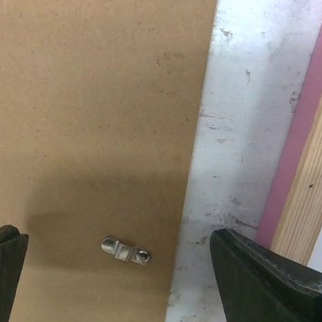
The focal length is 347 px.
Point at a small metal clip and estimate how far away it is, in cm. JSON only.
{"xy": [125, 250], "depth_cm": 15.6}
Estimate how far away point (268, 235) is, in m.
0.14
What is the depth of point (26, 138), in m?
0.15
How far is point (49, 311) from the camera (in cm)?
17.1
